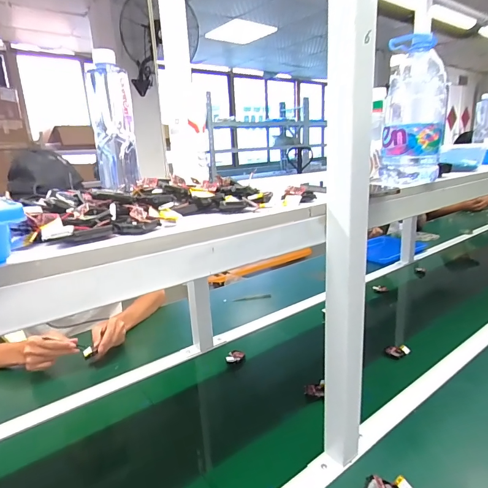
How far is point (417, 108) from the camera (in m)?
0.581
